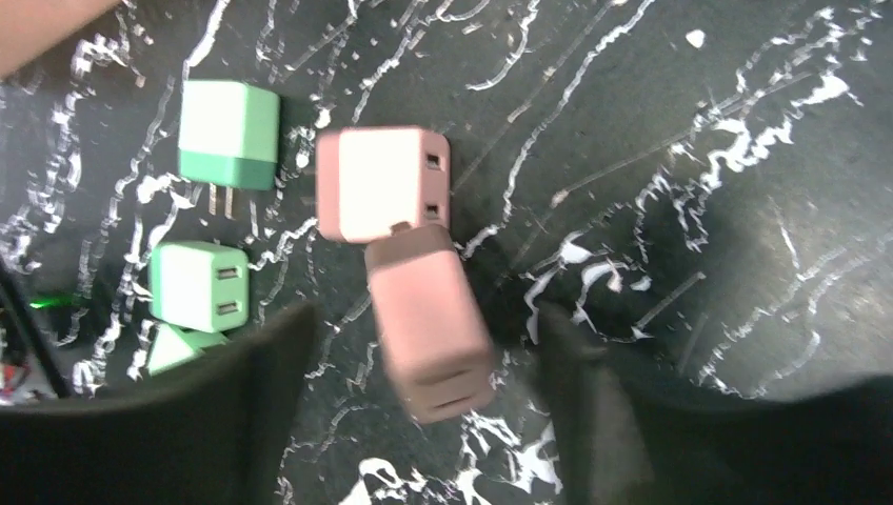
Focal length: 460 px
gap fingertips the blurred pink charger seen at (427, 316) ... 18 millimeters
